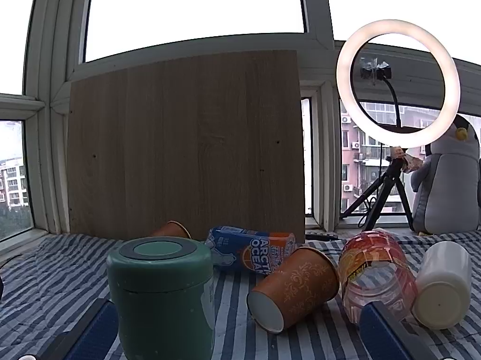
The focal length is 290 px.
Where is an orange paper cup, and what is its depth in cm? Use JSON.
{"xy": [305, 281], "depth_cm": 28.4}
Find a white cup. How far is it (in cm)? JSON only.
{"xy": [444, 278], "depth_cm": 23.3}
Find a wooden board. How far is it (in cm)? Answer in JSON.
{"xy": [195, 142], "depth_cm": 57.5}
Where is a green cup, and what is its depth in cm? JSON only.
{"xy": [158, 278], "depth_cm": 16.8}
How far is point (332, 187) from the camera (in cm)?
61.6
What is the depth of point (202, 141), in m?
0.573
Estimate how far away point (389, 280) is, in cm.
24.9
